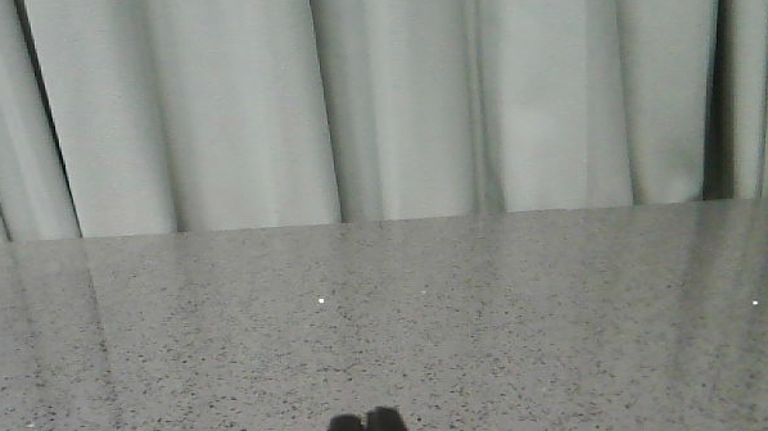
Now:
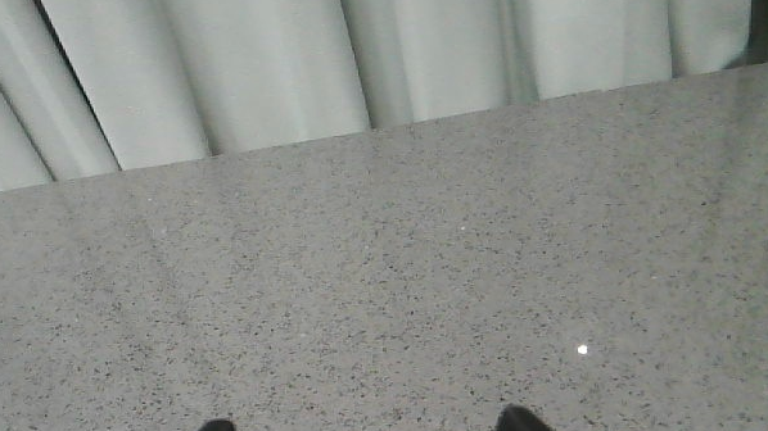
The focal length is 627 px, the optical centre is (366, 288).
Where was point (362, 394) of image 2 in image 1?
[293, 416]
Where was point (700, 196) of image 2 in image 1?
[664, 280]
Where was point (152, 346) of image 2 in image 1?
[63, 367]
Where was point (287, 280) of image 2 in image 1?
[230, 321]
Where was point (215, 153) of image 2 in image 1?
[181, 230]
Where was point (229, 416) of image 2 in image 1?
[132, 429]
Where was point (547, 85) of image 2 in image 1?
[514, 199]
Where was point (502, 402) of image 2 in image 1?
[452, 429]
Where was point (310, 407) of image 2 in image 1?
[229, 425]
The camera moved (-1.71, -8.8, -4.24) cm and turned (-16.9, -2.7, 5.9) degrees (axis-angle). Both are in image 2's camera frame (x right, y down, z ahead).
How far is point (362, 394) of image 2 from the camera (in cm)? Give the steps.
Same point in image 1: (293, 416)
Lens distortion: small
With the camera's turn undone = (293, 416) rotated by (16.9, 2.7, -5.9) degrees = (328, 234)
Parallax in y = 234 - 394 = -160 px
Pixels from centre = 234 - 288 = -54 px
Depth = (focal length * move down - pixels from centre * move ahead) / parallax = (627 * (-8.8) - (-54) * (-4.24)) / (-160) = (-5517.6 - 228.96) / (-160) = -5746.56 / (-160) = 35.9 cm
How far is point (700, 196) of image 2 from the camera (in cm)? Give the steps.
Same point in image 1: (664, 280)
Lens distortion: small
With the camera's turn undone = (664, 280) rotated by (16.9, 2.7, -5.9) degrees = (707, 51)
Parallax in y = 51 - 196 = -145 px
Pixels from centre = 51 - 288 = -237 px
Depth = (focal length * move down - pixels from centre * move ahead) / parallax = (627 * (-8.8) - (-237) * (-4.24)) / (-145) = (-5517.6 - 1004.88) / (-145) = -6522.48 / (-145) = 45.0 cm
